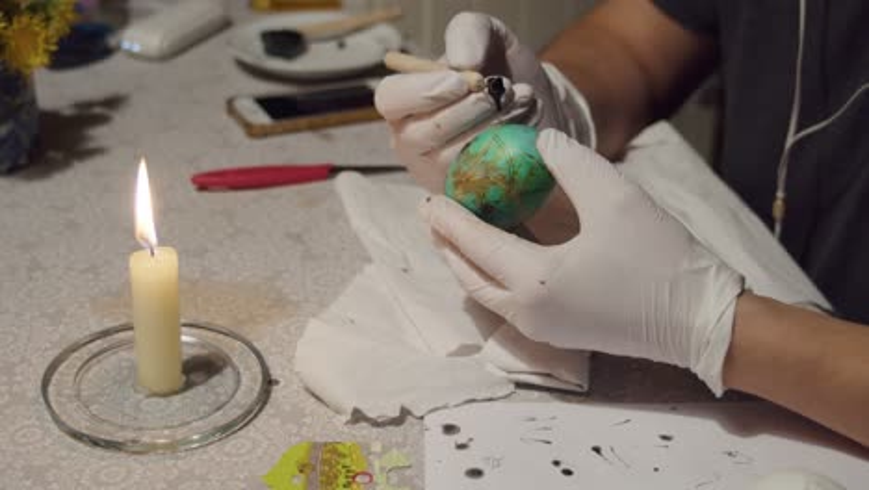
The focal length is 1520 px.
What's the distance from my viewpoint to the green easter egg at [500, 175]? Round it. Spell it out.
Seventy-seven centimetres.

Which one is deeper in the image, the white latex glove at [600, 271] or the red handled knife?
The red handled knife.

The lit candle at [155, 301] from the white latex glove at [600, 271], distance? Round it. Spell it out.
Twenty-two centimetres.

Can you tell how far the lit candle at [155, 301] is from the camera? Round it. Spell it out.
Seventy-five centimetres.

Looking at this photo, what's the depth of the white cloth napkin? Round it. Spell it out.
Eighty-two centimetres.

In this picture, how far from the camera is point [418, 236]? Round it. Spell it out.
Ninety-one centimetres.

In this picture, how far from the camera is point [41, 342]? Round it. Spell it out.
Eighty-one centimetres.

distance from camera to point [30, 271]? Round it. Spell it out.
Eighty-seven centimetres.

